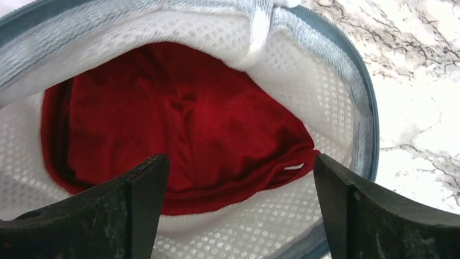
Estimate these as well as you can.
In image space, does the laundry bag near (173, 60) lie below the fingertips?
no
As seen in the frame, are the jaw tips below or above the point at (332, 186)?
above
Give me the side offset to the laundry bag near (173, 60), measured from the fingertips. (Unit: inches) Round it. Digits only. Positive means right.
-2
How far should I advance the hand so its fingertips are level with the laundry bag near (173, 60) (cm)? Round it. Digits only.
7
